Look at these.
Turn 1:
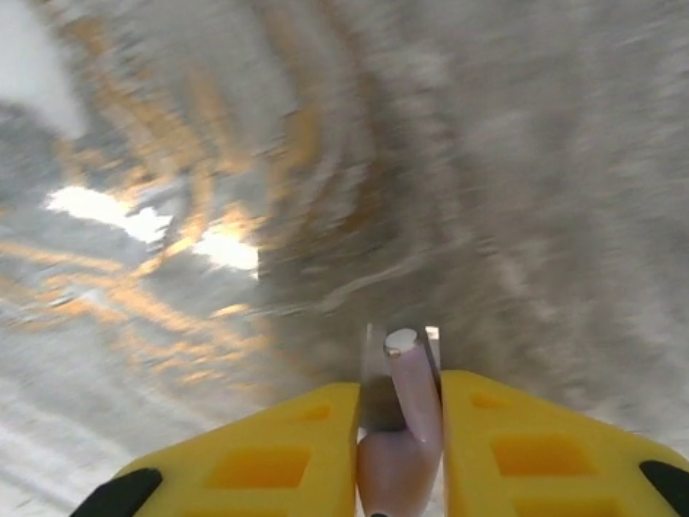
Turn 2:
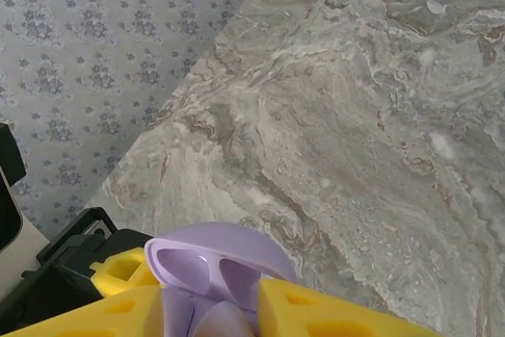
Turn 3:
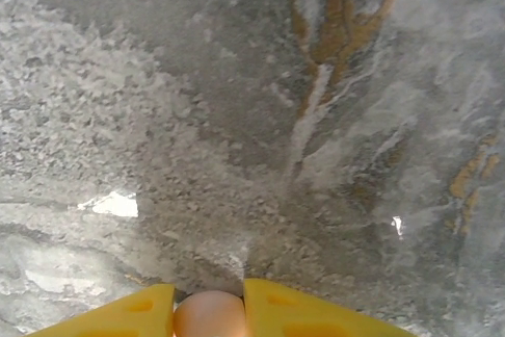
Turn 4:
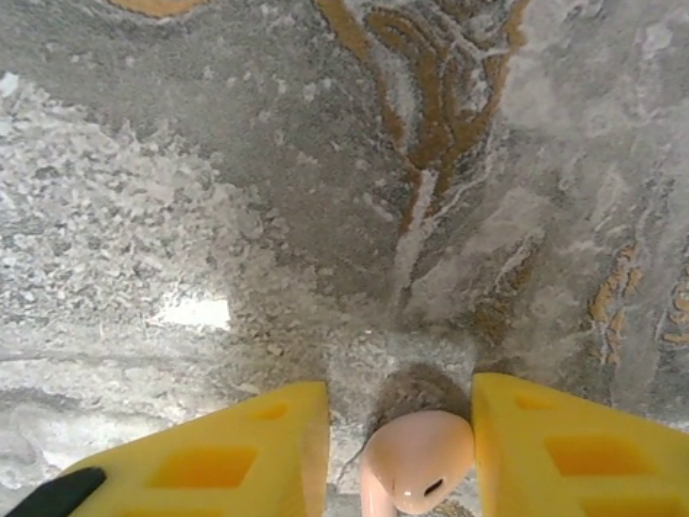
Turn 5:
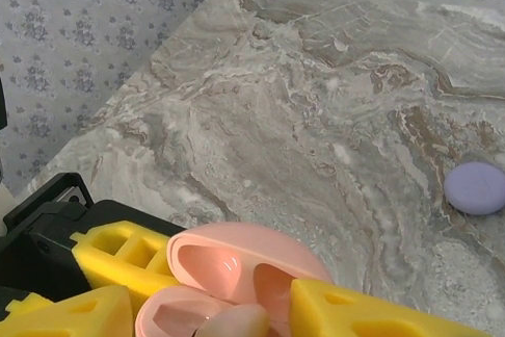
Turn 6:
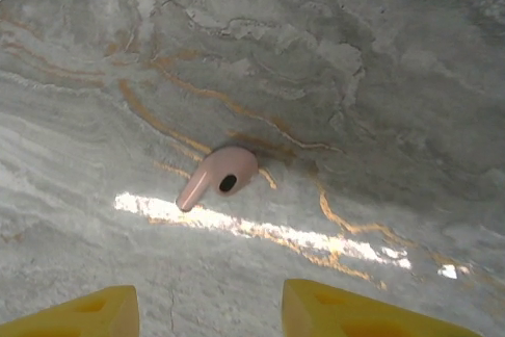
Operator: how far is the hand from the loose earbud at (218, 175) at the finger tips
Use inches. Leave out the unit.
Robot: 1.4
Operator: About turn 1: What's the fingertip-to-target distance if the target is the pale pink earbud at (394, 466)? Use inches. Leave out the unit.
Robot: 0.4
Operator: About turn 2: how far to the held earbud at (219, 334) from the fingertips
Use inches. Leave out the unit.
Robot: 0.3
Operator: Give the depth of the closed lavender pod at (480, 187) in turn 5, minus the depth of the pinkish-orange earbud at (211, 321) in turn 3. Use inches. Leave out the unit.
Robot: 10.3
